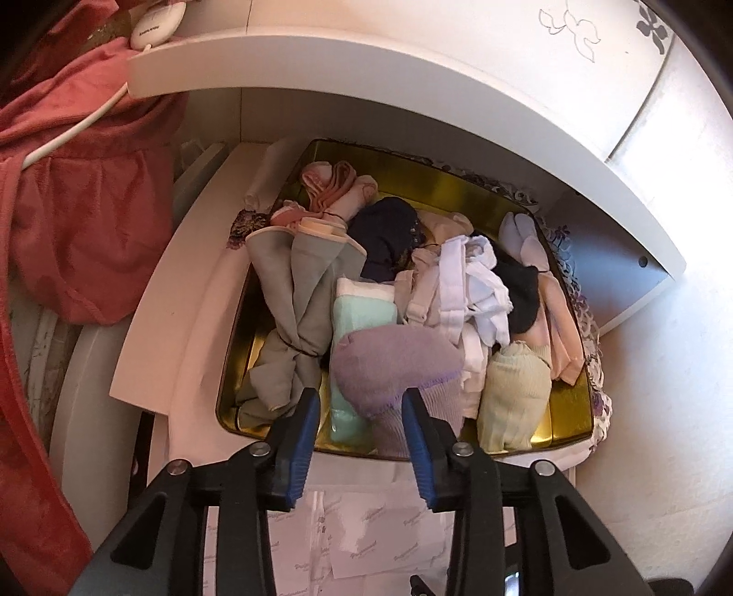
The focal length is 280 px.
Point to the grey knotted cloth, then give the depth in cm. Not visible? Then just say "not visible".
(293,302), 16cm
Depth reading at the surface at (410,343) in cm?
14
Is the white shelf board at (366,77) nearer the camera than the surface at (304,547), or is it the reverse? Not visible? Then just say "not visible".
white shelf board at (366,77)
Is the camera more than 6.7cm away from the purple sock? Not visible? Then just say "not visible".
yes
